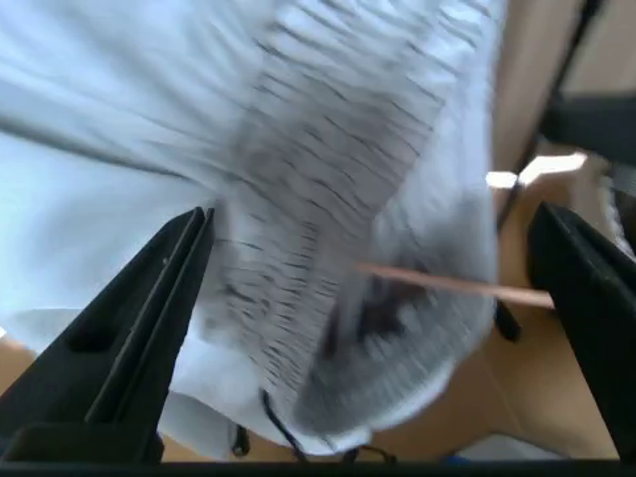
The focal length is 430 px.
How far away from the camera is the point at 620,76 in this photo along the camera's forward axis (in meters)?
1.053

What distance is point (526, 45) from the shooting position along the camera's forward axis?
2.949 feet

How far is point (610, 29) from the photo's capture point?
3.050 ft

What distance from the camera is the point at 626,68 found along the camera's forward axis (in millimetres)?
1034

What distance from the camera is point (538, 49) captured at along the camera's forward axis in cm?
91.6

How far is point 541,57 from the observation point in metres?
0.935
